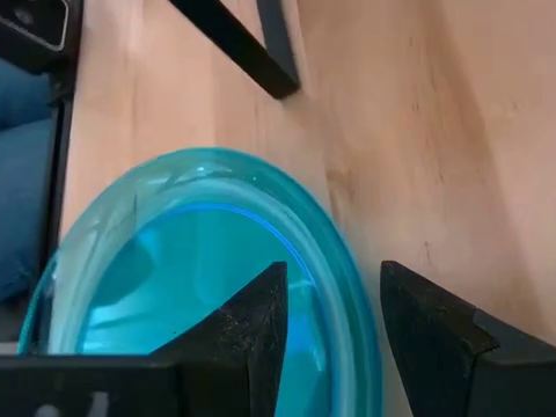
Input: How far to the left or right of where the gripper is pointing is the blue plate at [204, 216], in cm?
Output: Left: 4.9 cm.
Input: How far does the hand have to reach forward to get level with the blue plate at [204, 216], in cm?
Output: 4.1 cm.
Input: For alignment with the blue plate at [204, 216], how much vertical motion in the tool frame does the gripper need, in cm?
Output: Up: 0.2 cm.
